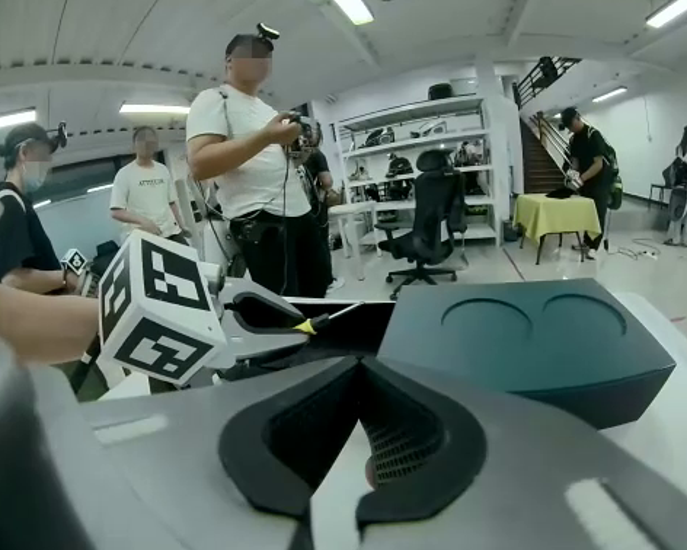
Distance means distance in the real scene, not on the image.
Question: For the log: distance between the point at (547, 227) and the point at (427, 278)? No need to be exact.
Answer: Straight line: 1.3 m.

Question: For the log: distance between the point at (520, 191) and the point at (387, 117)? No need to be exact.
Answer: Straight line: 3.5 m.

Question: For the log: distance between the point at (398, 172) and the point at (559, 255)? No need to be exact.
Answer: Straight line: 2.2 m.

